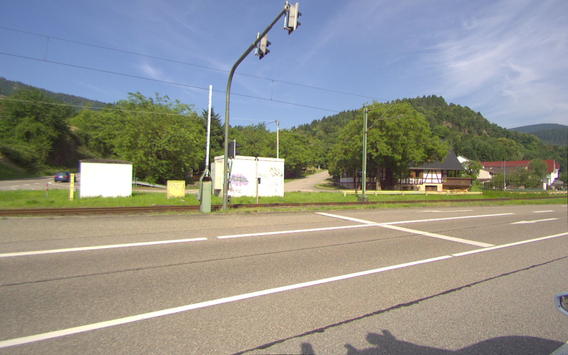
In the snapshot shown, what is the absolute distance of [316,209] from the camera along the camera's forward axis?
44.3 feet

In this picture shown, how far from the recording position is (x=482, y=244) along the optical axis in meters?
6.89

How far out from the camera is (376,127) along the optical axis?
35756mm

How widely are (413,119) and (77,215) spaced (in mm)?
37357

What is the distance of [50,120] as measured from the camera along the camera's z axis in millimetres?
64868

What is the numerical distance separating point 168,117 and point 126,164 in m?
22.7

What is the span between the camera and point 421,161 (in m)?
44.0

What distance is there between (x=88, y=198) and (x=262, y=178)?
446 inches

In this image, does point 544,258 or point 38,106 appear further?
point 38,106

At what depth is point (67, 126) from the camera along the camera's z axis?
70.6 metres

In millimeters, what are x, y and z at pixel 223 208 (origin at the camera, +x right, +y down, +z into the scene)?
(-2491, 1093, 11657)

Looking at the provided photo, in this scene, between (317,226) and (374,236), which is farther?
(317,226)

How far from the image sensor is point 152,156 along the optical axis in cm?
3743

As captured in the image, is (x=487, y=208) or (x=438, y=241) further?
(x=487, y=208)

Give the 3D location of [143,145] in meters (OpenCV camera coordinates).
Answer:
(-17.66, -4.00, 36.10)

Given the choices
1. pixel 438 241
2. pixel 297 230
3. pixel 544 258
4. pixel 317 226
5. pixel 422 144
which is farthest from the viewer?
pixel 422 144

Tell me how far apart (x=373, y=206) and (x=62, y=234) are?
13047 millimetres

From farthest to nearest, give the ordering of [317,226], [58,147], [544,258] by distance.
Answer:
[58,147]
[317,226]
[544,258]

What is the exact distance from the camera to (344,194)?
25445 mm

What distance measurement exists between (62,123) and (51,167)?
39.1ft

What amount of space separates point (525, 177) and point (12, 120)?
119 meters

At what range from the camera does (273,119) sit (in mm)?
31140

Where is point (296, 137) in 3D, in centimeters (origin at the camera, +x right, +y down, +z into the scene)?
(288, -1103, 7847)
